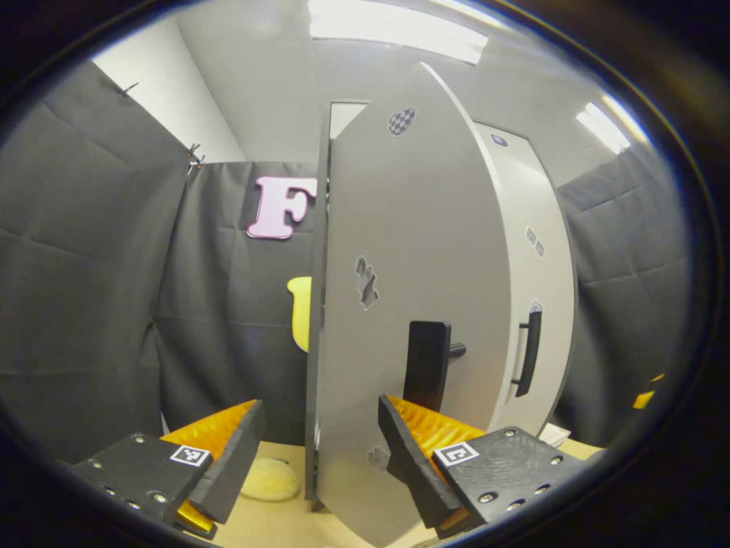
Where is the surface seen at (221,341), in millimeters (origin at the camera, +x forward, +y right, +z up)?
(691, -478, -264)

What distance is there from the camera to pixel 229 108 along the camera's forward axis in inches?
75.92

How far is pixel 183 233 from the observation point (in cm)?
74.8

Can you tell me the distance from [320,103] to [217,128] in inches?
48.14

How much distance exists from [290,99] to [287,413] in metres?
3.104

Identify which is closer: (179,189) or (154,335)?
(154,335)

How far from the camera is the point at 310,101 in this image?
2021 mm

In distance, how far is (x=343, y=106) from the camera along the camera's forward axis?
45.8 cm

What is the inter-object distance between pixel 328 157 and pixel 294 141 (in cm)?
299.9

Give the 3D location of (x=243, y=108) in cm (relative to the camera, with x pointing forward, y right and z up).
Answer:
(198.4, -131.9, 227.9)

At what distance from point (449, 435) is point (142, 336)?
2.997 feet

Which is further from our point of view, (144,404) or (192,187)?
(192,187)

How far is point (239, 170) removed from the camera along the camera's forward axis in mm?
931

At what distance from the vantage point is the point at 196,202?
804mm

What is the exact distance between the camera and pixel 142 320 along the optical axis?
21.63 inches

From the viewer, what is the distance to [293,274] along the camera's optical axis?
828 mm

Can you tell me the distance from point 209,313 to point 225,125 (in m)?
2.867

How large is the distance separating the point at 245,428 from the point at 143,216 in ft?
3.018

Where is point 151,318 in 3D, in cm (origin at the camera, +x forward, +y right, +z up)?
(60.3, -74.6, -18.3)

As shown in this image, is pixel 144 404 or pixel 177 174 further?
pixel 177 174

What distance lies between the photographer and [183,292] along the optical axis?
689 mm
